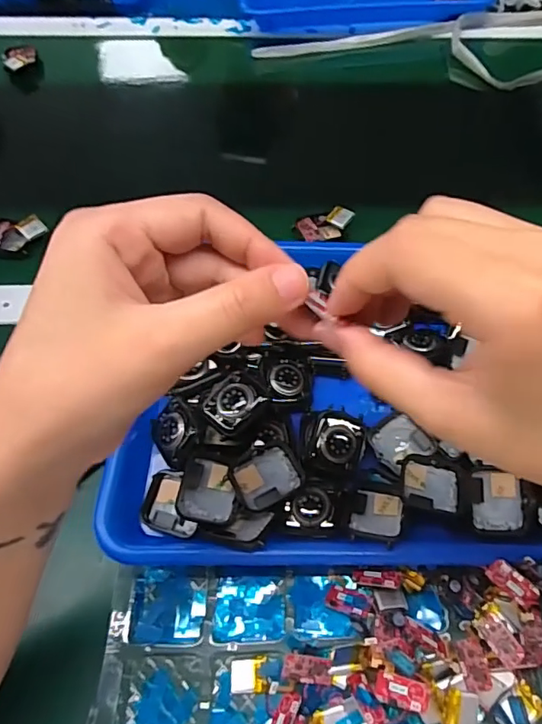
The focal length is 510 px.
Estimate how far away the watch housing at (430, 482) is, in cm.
32.2
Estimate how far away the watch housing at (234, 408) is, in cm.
33.4
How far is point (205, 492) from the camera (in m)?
0.30
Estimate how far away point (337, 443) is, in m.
0.34
